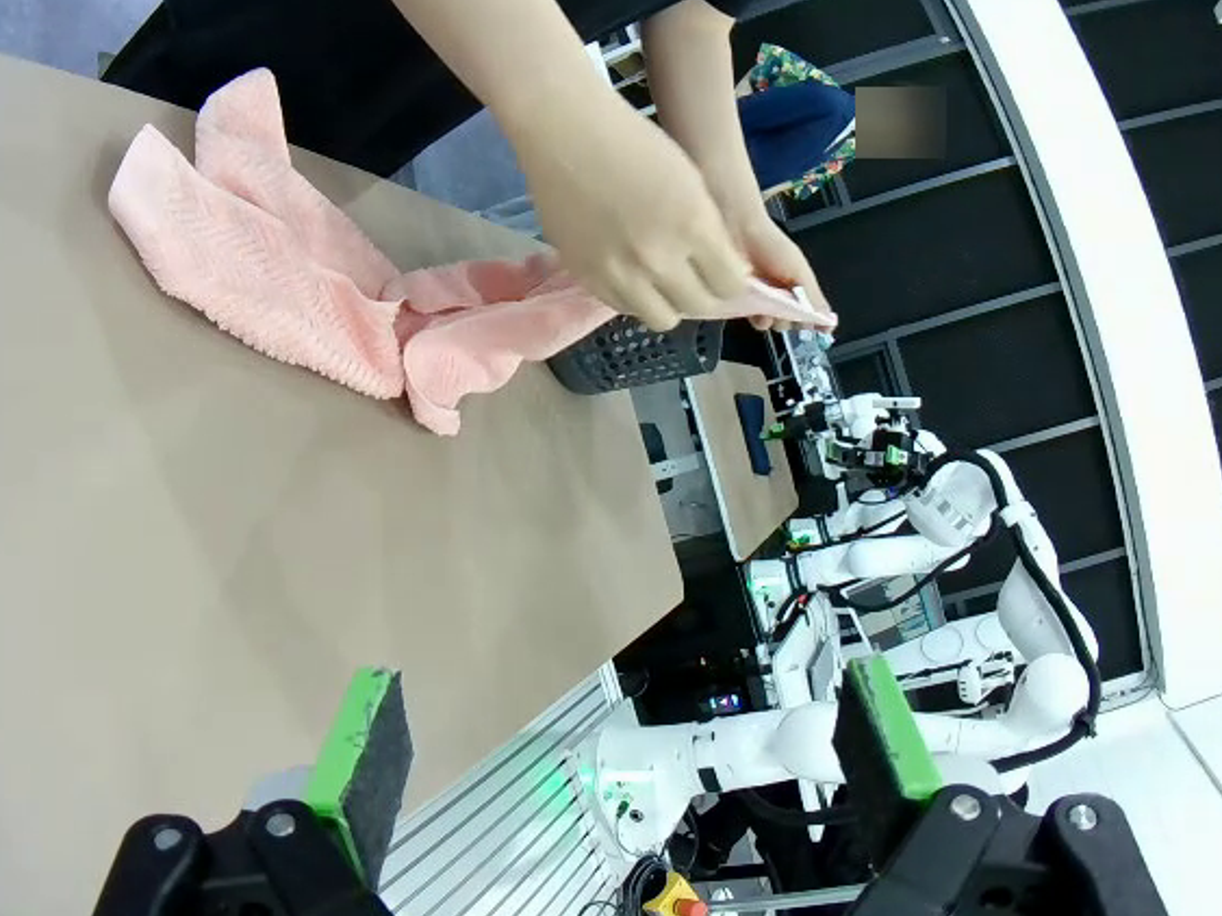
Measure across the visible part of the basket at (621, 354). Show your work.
Actual span ~ 23.3 cm
Edge pixels: (550, 366), (721, 335)
Apparent span = sqrt((721 - 550)**2 + (366 - 335)**2) = 174 px
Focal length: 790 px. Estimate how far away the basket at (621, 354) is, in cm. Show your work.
Distance from the camera = focal length * actual span / apparent span = 790 * 23.3 / 174 = 105.8 cm
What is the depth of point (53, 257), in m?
0.391
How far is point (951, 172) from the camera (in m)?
4.156
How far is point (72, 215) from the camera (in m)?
0.409
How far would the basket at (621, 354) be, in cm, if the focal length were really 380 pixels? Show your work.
Distance from the camera = focal length * actual span / apparent span = 380 * 23.3 / 174 = 50.9 cm
